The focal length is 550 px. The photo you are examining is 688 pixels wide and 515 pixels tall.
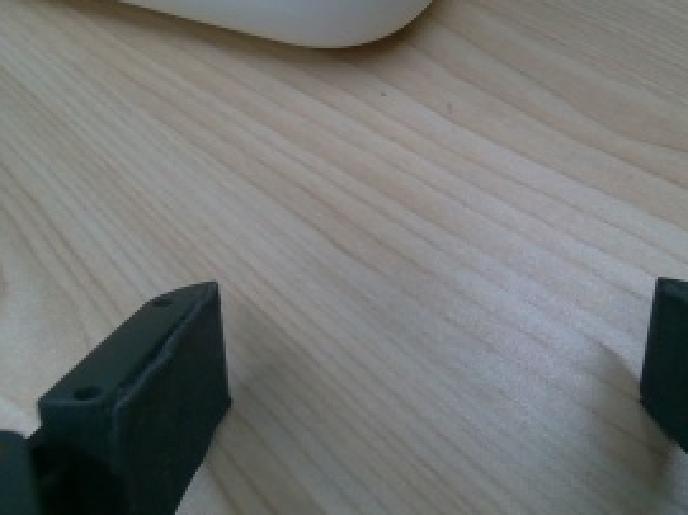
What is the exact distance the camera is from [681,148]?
5.14 inches

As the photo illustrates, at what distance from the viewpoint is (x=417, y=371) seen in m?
0.107

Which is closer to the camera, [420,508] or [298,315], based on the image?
[420,508]

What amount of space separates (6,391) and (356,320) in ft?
0.225

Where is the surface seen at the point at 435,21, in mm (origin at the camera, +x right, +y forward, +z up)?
(26, 158, 68)

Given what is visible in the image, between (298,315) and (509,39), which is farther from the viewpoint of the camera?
(509,39)

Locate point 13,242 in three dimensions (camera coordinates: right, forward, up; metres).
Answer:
(-0.072, 0.127, 0.003)

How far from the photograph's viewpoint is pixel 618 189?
0.126m

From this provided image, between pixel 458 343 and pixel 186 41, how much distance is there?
0.113m

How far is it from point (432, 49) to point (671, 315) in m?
0.102

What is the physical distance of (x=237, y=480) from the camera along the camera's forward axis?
0.327 ft

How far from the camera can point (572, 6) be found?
0.158 meters

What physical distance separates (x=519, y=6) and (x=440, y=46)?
0.096 feet

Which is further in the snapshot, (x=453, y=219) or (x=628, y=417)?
(x=453, y=219)

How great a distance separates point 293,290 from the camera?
0.387ft

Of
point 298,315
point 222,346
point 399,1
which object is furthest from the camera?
point 399,1

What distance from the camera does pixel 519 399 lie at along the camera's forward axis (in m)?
0.103

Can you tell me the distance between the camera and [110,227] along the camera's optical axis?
5.05 inches

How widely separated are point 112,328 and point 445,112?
0.093 metres

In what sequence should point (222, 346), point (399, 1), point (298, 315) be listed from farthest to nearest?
point (399, 1)
point (298, 315)
point (222, 346)

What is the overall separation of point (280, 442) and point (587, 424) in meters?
0.058

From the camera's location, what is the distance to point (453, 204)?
12.7 centimetres

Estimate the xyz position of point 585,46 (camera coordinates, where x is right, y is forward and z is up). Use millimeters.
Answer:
(67, 150, 59)
